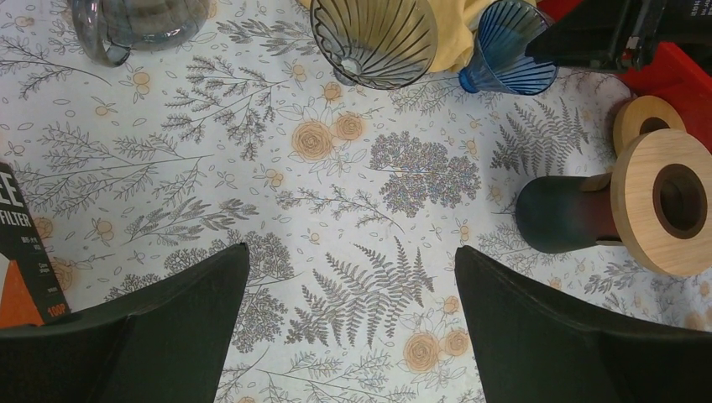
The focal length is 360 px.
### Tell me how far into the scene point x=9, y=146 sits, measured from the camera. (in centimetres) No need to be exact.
28 cm

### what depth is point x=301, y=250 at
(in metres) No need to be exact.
0.34 m

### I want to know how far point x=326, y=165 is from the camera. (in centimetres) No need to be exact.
35 cm

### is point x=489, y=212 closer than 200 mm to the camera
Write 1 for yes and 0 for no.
0

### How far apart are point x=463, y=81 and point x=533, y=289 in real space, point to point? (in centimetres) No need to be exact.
36 cm

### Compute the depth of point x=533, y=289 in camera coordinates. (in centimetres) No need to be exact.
10 cm

